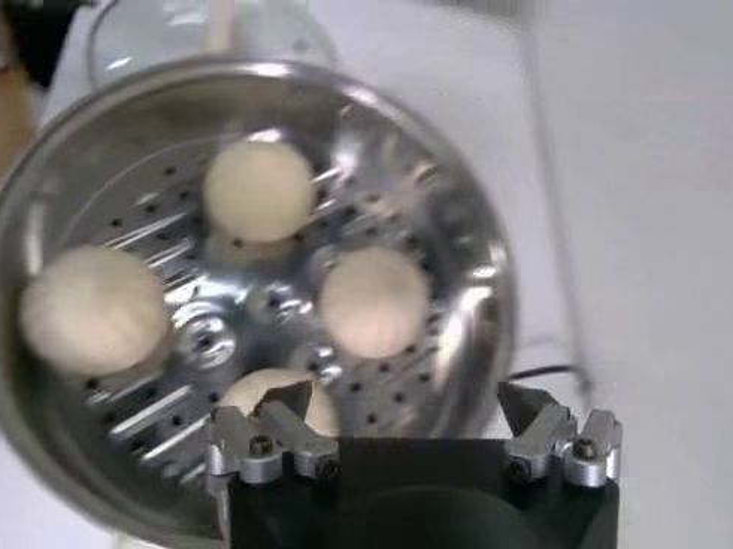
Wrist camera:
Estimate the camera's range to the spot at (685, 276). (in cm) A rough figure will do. Around 55cm.
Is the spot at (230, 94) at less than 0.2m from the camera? No.
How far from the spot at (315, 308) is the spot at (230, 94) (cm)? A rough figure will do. Around 16cm.
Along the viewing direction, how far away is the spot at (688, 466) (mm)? Around 472mm.
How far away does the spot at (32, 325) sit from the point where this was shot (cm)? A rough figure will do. Around 27cm.
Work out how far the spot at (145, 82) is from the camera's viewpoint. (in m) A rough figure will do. Around 0.31m.
